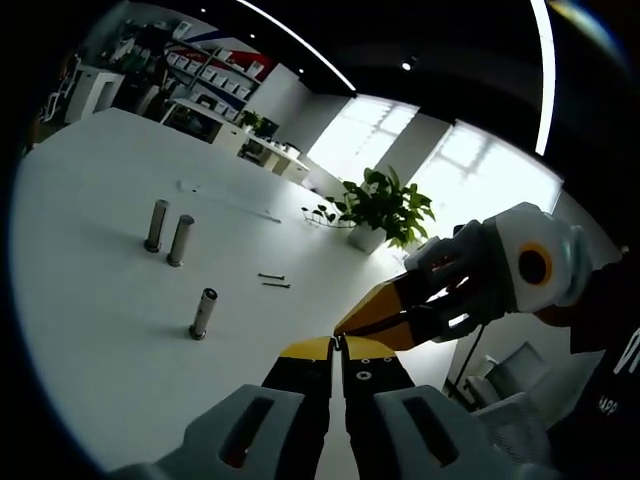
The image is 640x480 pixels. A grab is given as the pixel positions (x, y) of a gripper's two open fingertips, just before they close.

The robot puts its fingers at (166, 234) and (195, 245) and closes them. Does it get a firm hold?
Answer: Yes

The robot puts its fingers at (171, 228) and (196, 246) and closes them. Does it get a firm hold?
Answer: Yes

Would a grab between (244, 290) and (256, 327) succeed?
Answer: No

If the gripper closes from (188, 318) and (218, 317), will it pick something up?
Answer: Yes

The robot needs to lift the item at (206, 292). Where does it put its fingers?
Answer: [[182, 312], [223, 316]]

